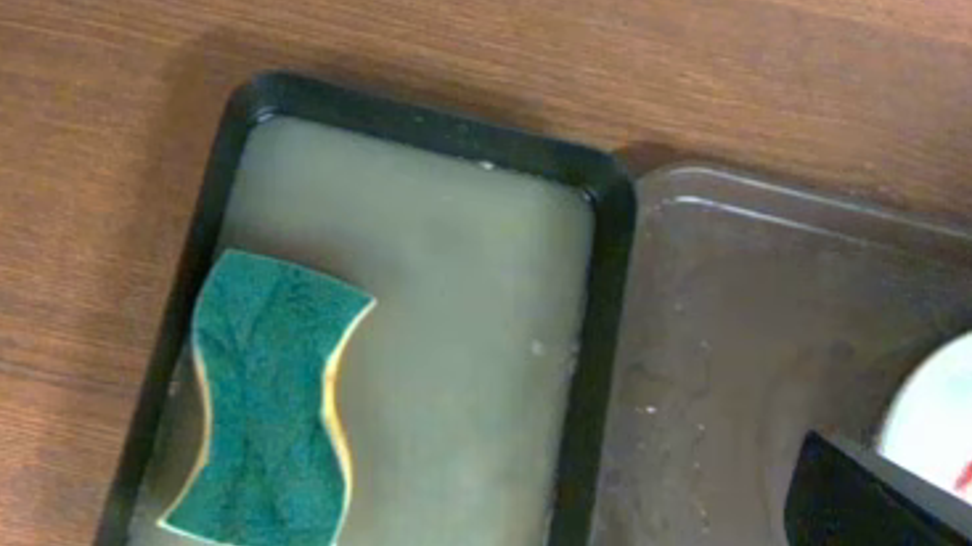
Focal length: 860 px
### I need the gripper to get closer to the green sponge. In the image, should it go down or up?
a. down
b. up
a. down

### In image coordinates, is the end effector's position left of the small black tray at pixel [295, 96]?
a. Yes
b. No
b. No

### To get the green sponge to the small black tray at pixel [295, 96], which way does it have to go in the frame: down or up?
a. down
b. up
b. up

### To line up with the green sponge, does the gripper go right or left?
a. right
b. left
b. left

